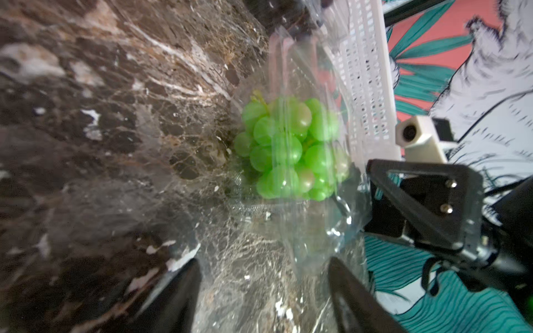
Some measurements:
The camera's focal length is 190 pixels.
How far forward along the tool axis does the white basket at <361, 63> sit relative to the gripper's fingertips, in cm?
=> 29.8 centimetres.
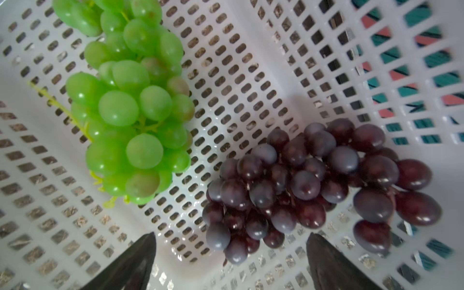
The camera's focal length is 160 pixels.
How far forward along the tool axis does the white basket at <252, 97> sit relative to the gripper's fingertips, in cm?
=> 9.9 centimetres.
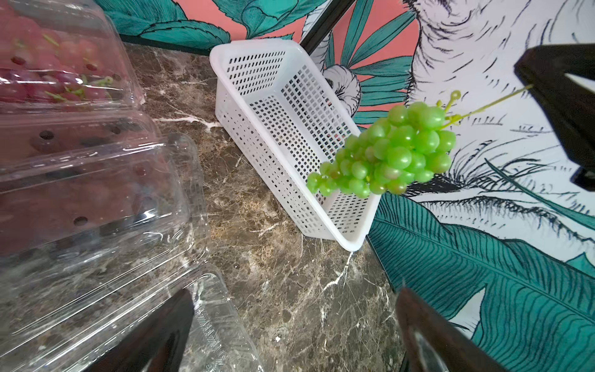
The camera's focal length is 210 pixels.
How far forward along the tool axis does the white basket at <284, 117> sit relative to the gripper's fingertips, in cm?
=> 42.9 centimetres.
